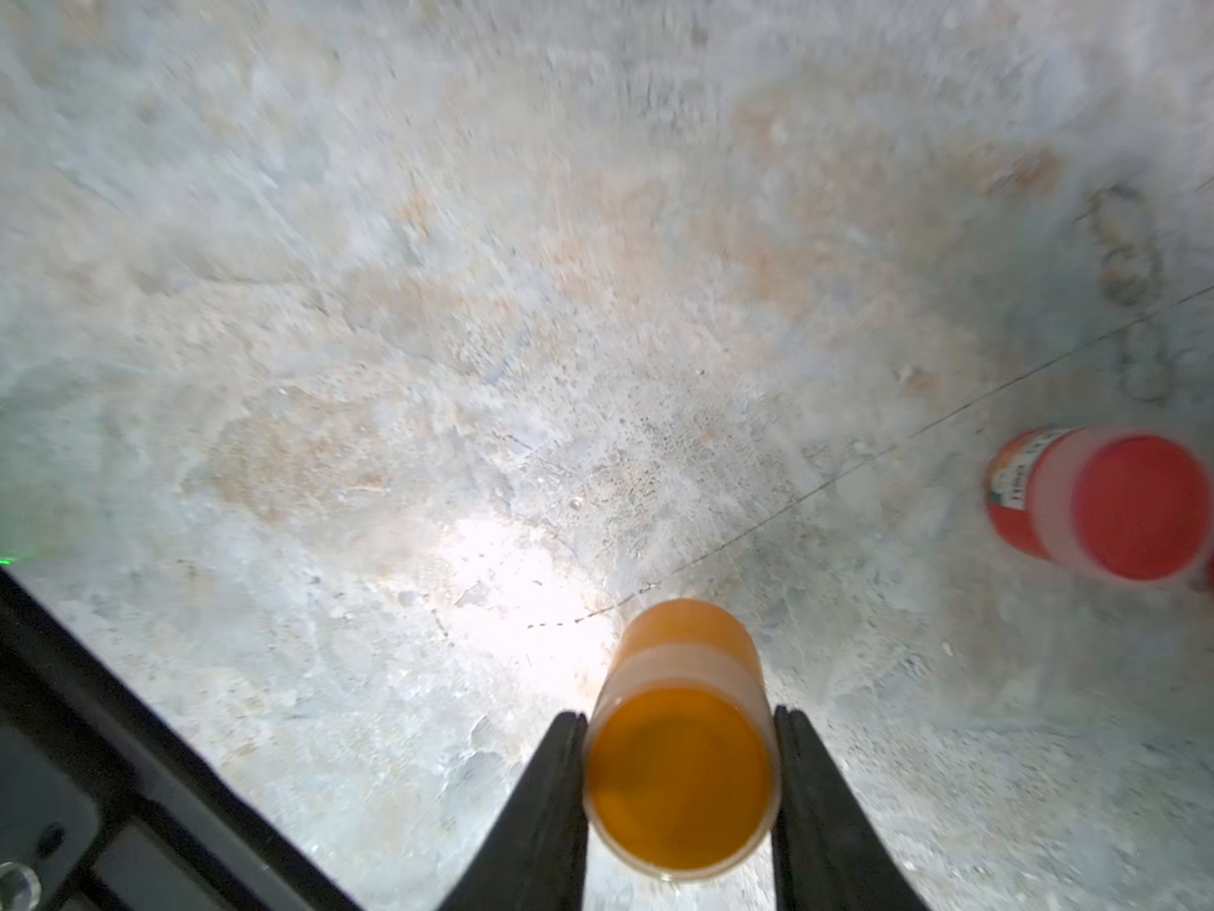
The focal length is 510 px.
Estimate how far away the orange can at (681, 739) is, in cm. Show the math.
Actual span ≈ 3.0 cm
Opposite edges: (586, 739), (775, 739)
Span in pixels = 775 - 586 = 189 px
Depth = focal length * actual span / span in pixels = 510 * 3.0 / 189 = 8.1 cm
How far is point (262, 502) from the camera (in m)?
0.156
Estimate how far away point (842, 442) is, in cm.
14.8
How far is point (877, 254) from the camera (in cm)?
14.7
